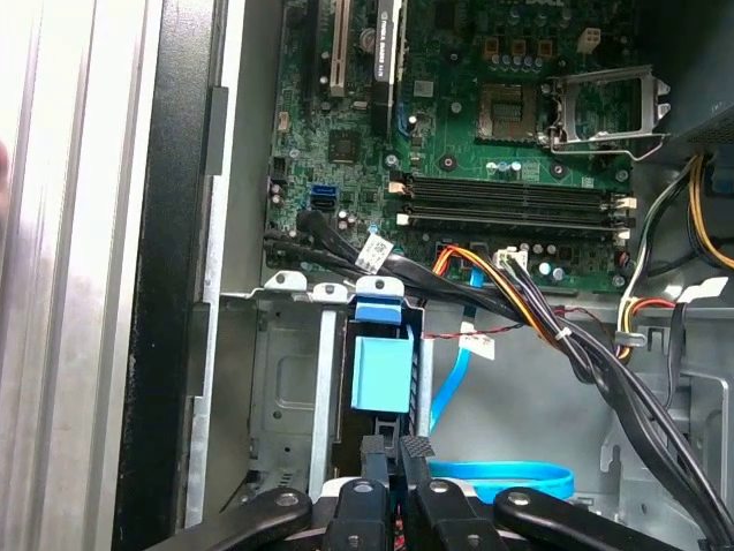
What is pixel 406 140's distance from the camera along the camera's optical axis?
0.313 m

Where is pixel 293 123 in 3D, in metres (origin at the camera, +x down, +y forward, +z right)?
(-0.104, 0.314, -0.051)

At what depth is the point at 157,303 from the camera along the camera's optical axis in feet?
0.491

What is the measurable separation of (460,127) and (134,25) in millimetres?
256

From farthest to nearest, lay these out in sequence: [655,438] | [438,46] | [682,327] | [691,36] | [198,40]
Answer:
1. [438,46]
2. [691,36]
3. [682,327]
4. [655,438]
5. [198,40]

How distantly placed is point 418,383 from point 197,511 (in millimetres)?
89

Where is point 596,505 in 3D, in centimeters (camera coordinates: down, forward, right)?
(15.7, 30.8, 15.7)

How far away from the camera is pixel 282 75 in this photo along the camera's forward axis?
0.317 metres

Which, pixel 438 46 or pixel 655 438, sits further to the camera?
pixel 438 46

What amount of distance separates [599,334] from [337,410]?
0.719 ft

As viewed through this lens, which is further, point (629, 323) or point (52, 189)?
point (52, 189)

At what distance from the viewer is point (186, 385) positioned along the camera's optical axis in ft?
0.495

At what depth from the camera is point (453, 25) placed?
31.8 centimetres

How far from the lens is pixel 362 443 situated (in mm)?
155

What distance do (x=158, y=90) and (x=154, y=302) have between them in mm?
72

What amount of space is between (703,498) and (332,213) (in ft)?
0.795

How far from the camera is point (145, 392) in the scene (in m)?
0.148

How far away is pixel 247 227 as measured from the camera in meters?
0.265

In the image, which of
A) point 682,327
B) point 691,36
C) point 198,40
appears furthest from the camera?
point 691,36

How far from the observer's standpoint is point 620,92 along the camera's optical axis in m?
0.303

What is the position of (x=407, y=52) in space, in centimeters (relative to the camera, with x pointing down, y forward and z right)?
(-15.5, 31.8, 2.8)

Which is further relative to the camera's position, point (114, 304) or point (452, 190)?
point (114, 304)

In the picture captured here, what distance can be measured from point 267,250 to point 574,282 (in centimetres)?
20.3
